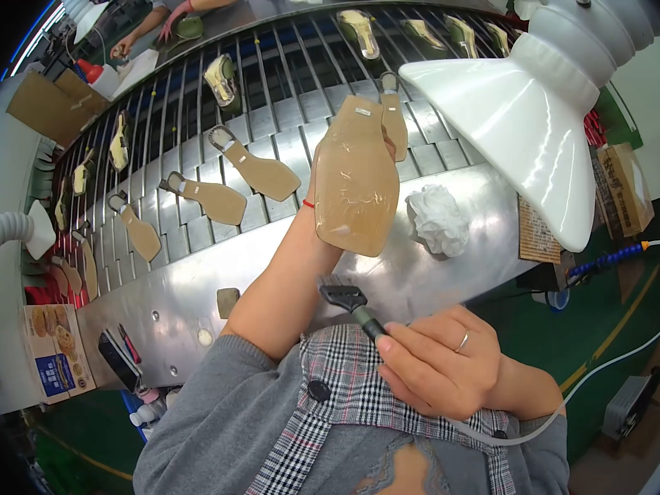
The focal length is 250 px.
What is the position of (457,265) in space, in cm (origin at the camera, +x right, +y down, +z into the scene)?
(23.0, 3.3, 41.7)

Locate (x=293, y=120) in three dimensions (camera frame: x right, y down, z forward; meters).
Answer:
(-0.087, -0.289, 0.523)

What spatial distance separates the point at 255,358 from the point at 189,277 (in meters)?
0.281

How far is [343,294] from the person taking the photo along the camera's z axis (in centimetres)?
20.9

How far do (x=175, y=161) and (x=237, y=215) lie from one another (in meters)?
0.257

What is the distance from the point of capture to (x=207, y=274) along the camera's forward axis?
0.442 metres

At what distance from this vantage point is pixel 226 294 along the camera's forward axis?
1.392ft

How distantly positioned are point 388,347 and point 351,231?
97 millimetres

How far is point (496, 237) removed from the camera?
41.4 centimetres

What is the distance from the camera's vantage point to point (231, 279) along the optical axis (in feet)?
1.419

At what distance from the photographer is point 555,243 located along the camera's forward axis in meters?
0.405

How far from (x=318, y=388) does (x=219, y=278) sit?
32.8 cm

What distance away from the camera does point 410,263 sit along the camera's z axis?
0.426 metres

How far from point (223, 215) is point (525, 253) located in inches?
25.02

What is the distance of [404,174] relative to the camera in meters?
0.489

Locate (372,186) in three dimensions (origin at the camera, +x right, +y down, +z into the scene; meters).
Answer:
(0.037, -0.053, 0.214)

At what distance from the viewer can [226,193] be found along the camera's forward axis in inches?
19.94
